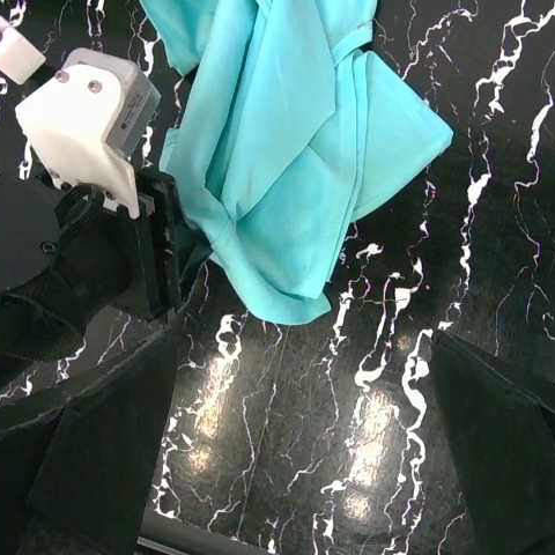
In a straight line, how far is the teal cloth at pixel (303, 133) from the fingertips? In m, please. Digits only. 0.264
